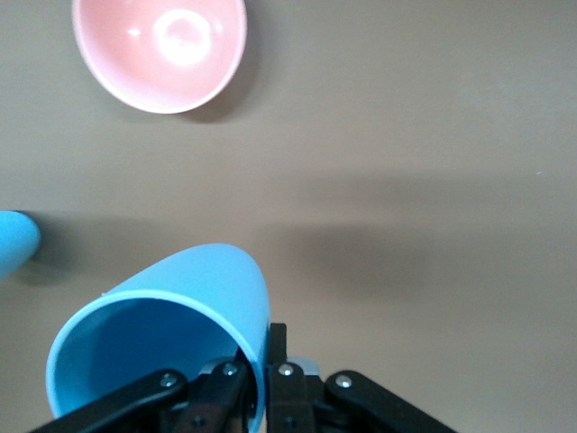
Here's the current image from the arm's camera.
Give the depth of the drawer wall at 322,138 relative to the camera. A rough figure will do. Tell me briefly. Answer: I don't see the drawer wall anywhere in the frame.
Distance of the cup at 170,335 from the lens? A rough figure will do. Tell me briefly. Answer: Relative to the camera, the cup at 170,335 sits at a depth of 198 millimetres.
